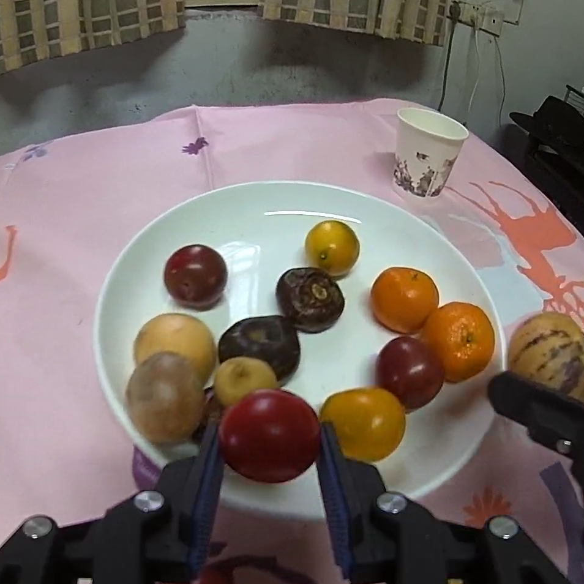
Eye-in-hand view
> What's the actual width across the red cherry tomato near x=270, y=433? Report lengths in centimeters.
approx. 3.0 centimeters
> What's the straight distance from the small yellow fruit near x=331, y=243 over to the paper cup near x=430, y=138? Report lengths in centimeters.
approx. 15.8 centimeters
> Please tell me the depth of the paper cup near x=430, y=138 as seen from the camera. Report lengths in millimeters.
approx. 279 millimeters
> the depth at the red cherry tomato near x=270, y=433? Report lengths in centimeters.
approx. 10.4 centimeters
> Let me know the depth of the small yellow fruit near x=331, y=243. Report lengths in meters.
approx. 0.241 meters
